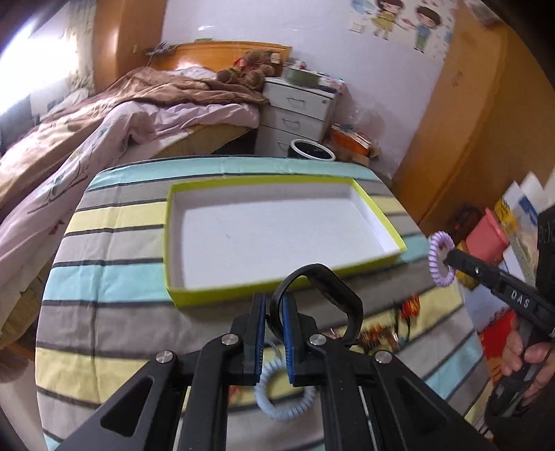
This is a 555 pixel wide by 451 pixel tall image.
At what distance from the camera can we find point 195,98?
0.763m

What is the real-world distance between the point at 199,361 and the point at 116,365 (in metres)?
0.142

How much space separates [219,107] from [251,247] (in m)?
0.859

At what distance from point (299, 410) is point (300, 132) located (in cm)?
125.3

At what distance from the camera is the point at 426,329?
20.3 cm

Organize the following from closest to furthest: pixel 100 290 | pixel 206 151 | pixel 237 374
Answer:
1. pixel 237 374
2. pixel 100 290
3. pixel 206 151

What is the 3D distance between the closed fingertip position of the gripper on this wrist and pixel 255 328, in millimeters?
46

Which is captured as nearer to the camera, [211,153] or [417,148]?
[211,153]

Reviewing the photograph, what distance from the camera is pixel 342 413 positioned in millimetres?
41

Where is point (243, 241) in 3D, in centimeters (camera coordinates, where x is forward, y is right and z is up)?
(23.9, -3.6, 0.1)

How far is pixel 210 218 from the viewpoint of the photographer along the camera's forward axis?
25.3 cm

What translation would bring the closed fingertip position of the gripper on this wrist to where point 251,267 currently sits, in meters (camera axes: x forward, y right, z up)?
(0.089, -0.024, 0.009)

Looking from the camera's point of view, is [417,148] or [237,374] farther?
[417,148]

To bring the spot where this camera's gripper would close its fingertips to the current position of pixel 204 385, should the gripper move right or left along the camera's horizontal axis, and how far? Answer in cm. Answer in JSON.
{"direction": "left", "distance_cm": 2.1}

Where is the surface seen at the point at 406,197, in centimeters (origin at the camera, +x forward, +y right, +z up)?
(107.7, 78.3, 27.0)

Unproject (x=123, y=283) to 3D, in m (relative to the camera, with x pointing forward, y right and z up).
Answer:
(0.174, -0.154, -0.041)

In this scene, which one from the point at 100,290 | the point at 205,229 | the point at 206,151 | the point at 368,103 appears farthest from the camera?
the point at 368,103

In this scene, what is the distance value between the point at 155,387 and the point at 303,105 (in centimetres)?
123.5

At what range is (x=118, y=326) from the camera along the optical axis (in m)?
0.145

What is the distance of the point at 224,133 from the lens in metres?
0.930

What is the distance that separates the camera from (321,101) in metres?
0.928

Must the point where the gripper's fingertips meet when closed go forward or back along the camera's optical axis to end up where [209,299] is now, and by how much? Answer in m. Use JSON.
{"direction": "forward", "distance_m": 0.046}

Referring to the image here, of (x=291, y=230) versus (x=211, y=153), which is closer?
(x=291, y=230)

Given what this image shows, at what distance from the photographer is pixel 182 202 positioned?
0.256 m

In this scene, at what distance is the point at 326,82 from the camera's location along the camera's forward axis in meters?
0.973

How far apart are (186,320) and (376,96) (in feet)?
5.423

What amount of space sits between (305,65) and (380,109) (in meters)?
0.633
